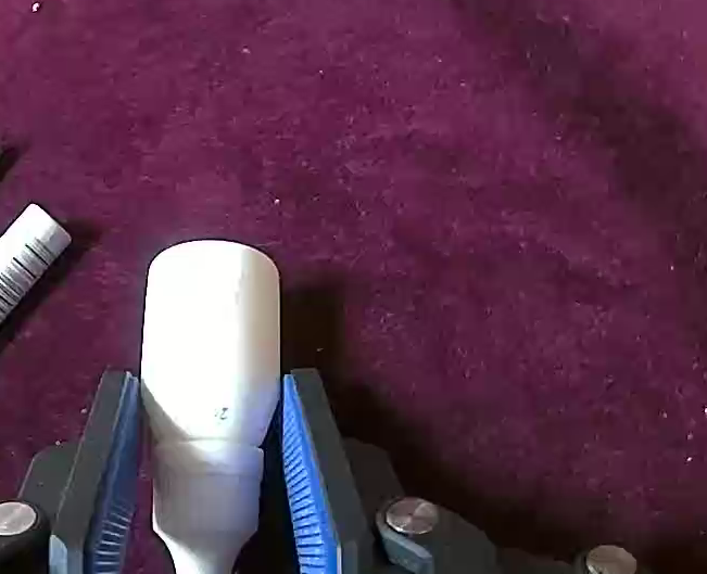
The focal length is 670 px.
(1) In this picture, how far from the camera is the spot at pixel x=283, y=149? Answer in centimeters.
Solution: 16.5
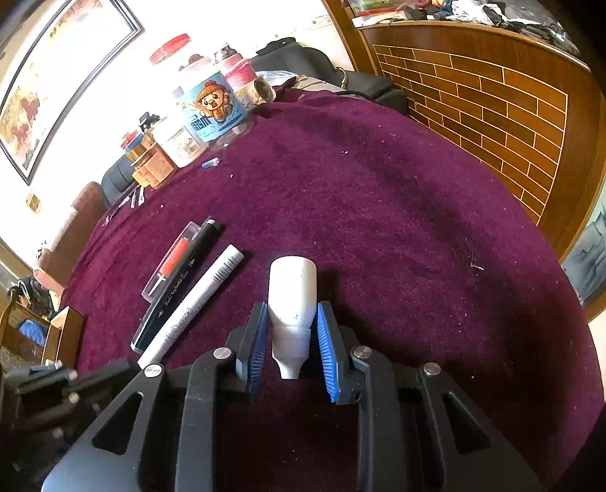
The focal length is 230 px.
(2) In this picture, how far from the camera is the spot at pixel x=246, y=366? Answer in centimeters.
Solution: 7.1
